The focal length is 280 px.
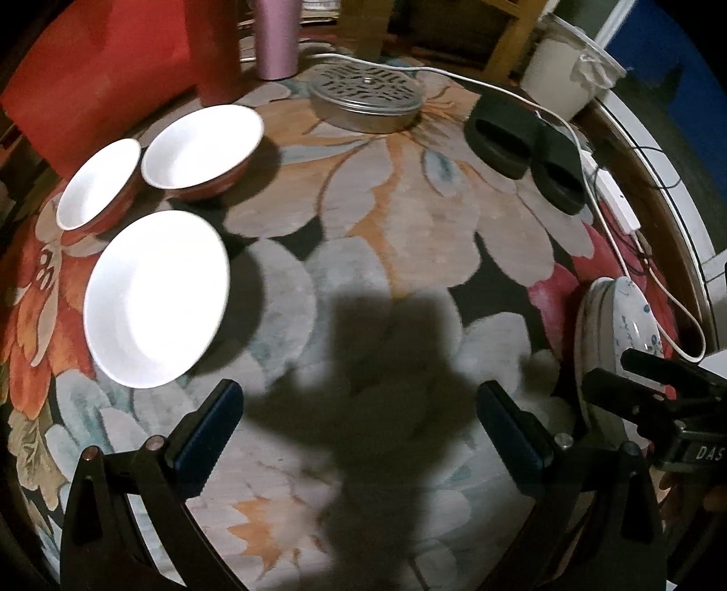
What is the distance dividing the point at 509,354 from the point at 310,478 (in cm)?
18.3

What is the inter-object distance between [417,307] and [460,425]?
0.317 feet

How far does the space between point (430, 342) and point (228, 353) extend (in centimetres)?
14.6

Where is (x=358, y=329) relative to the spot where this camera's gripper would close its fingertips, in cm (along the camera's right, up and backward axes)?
(-0.3, 1.7, -6.8)

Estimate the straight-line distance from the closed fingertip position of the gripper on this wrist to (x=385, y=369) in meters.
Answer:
0.07

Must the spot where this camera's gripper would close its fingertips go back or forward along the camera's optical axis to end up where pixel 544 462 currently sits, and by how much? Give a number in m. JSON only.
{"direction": "back", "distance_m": 0.073}

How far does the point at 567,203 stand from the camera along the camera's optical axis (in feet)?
0.92

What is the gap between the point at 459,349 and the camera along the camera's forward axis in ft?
0.68

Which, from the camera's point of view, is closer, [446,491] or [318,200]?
[446,491]

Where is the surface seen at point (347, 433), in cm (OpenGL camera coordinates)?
(-1.1, -8.6, -17.4)

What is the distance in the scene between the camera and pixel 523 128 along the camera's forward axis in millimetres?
269

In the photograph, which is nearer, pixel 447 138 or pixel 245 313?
pixel 245 313

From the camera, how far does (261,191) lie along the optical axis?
0.22 m

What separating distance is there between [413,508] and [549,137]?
1.509 ft

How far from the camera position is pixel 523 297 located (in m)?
0.23

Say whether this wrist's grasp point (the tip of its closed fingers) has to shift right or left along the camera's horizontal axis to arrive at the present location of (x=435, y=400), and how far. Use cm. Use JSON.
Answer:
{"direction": "right", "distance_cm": 5.2}

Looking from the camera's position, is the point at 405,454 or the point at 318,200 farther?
the point at 318,200

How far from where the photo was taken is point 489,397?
9.8 cm

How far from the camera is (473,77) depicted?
399mm

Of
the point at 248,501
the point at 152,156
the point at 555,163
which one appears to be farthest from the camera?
the point at 555,163

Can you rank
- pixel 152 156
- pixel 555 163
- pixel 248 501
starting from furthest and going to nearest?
pixel 555 163 → pixel 152 156 → pixel 248 501

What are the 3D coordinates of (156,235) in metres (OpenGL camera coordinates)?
(-0.142, 0.048, -0.152)

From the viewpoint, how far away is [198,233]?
150 mm

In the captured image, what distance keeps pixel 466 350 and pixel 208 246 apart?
19.7cm

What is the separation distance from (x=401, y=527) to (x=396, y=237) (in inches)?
9.05

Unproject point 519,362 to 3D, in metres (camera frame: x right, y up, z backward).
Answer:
(0.134, -0.050, -0.212)

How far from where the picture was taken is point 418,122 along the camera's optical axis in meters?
0.29
